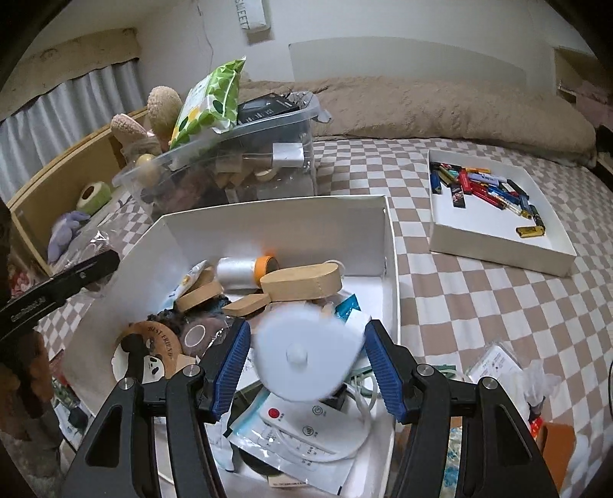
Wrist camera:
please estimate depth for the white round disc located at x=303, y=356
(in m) 0.100m.
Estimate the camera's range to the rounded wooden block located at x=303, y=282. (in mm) 236mm.
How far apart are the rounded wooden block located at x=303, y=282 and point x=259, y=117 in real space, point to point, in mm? 246mm.
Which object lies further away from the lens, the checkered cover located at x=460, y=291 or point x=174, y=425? The checkered cover located at x=460, y=291.
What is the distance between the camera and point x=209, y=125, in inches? 9.9in.
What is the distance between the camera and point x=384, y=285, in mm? 258mm.
